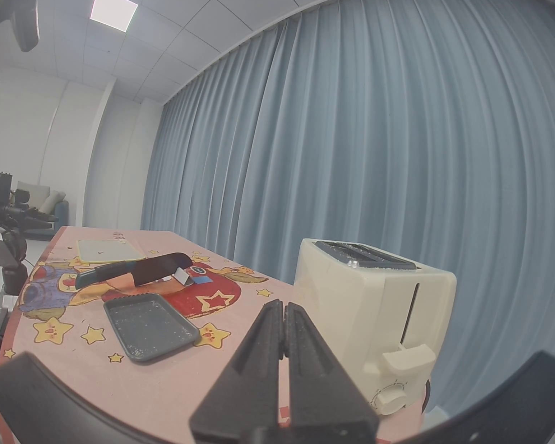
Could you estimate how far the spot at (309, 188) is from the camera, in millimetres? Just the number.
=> 1046
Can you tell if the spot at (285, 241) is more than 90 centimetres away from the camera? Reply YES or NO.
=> YES.
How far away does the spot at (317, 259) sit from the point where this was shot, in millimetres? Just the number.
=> 216
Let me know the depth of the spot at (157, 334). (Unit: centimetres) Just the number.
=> 22.1
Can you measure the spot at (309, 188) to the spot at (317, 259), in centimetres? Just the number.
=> 87.4
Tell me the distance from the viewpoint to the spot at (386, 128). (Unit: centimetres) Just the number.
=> 80.5
